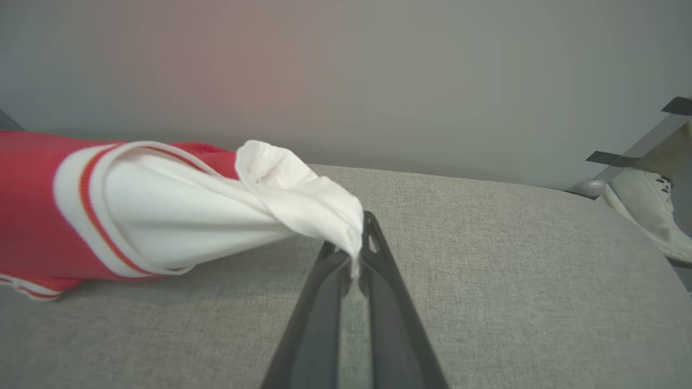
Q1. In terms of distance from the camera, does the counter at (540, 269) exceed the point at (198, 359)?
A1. Yes

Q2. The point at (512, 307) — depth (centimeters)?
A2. 17.0 cm.

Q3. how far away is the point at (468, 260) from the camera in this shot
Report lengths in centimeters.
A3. Around 18.8 cm.

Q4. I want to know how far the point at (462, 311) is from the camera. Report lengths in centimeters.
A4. That's 16.5 cm.

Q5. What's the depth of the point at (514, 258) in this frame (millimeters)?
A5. Around 192 mm.

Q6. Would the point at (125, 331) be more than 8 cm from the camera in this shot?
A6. Yes

